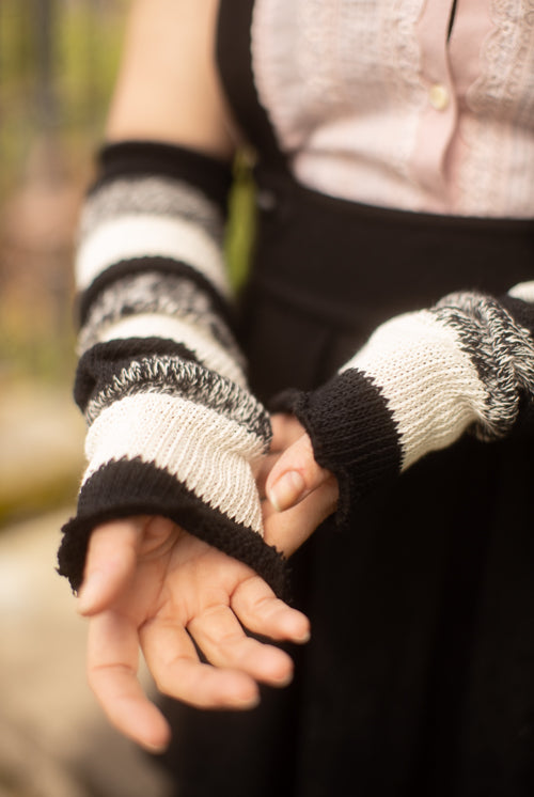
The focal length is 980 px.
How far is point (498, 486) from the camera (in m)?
0.611
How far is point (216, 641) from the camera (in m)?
0.462
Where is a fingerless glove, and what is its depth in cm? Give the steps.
Location: (165, 360)
Endpoints: (142, 142), (187, 530)
Size in pixels = sqrt((187 - 142)**2 + (530 - 142)**2) = 391 px
Real size ~ 22.0 cm
Distance from the camera = focal length * real size / size in pixels = 980 * 22.0 / 391 = 55.1 cm
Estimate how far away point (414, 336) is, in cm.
52.7
